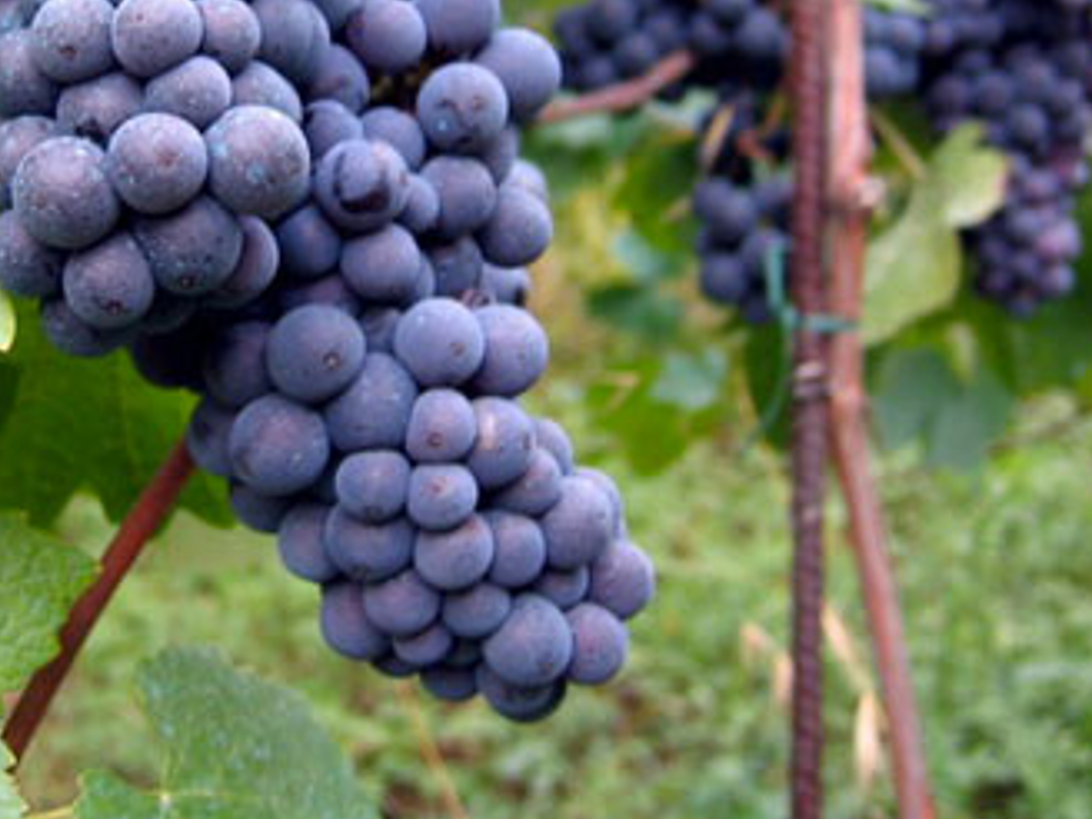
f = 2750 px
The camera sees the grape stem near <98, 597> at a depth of 50.1 centimeters.
